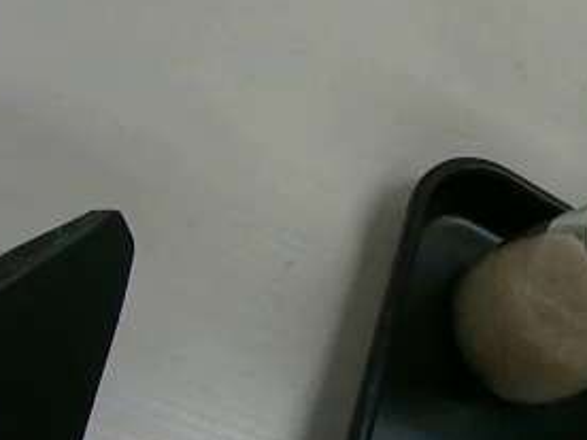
<question>Estimate the camera's range to point column 264, row 98.</question>
<answer>331 mm</answer>
<question>Depth of point column 309, row 315 from the viewer?</question>
<answer>299 mm</answer>
<question>what is distance of point column 464, row 419 to the camera</question>
<answer>308 mm</answer>
<question>What is the distance between the camera and point column 179, row 60?</question>
<answer>320 mm</answer>
<question>How far does point column 488, row 411 sit from point column 264, row 98?</question>
<answer>148 mm</answer>
<question>Does point column 488, row 411 appear closer to the camera than point column 18, row 213 in this picture? Answer yes or no.</question>
<answer>No</answer>
<question>what is distance of point column 260, row 117 to the camera</question>
<answer>325 mm</answer>
